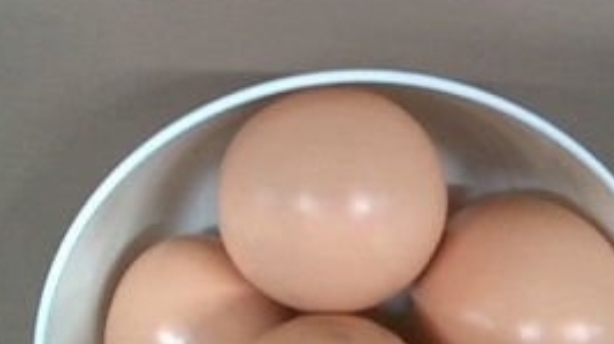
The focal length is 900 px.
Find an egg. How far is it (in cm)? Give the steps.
Position in the image: (333, 197)
Edge pixels: (218, 199), (446, 199)
Apparent span = 446 - 218 = 228 px
Physical span ~ 4.0 cm
Depth = focal length * physical span / apparent span = 900 * 4.0 / 228 = 15.8 cm
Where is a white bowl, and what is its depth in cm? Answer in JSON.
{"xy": [499, 146], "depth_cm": 17.9}
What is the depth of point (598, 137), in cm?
19.8
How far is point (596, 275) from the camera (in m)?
0.157
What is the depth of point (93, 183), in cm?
20.0
